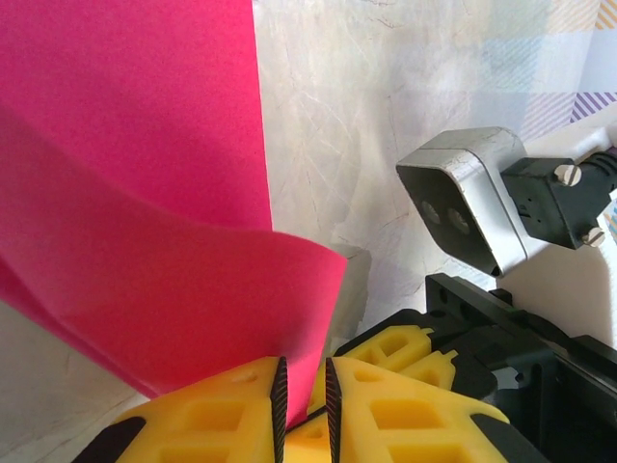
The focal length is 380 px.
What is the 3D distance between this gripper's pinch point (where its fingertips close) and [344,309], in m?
0.063

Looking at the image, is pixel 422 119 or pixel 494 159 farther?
pixel 422 119

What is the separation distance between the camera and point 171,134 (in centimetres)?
7.7

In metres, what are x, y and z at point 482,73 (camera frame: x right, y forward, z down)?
(0.102, 0.214, -0.090)

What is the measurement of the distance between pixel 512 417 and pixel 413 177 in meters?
0.083

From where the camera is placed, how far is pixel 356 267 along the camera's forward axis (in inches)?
6.00

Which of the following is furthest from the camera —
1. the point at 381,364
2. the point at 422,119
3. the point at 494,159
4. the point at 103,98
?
the point at 422,119

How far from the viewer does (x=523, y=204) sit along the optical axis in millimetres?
105

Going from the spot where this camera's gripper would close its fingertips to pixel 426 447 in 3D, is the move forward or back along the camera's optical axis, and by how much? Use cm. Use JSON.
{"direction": "back", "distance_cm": 3.6}

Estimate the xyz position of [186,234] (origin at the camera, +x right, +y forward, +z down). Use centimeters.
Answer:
(-2.5, 8.2, 0.0)

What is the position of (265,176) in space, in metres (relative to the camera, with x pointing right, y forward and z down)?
(-0.010, 0.101, -0.015)

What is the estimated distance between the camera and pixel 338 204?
0.436ft

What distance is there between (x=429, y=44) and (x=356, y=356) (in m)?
0.130

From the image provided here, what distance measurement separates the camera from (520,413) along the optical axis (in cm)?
11.9

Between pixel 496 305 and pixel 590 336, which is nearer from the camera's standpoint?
pixel 590 336

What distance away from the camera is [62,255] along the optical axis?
0.212 ft

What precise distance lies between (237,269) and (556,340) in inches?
4.26

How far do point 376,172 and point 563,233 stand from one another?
0.219 ft

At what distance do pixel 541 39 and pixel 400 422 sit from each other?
342 mm

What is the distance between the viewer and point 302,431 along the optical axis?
0.121 metres

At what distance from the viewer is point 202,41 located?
0.263ft

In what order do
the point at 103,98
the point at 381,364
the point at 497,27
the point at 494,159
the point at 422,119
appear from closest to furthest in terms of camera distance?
1. the point at 103,98
2. the point at 494,159
3. the point at 381,364
4. the point at 422,119
5. the point at 497,27

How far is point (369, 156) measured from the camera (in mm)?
141

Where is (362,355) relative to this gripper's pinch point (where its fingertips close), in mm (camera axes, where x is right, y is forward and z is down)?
(21, 49, 11)

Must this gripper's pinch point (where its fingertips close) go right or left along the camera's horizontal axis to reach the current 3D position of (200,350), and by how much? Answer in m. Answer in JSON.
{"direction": "left", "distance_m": 0.025}

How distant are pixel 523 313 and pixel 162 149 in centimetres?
12.7

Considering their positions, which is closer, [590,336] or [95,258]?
[95,258]
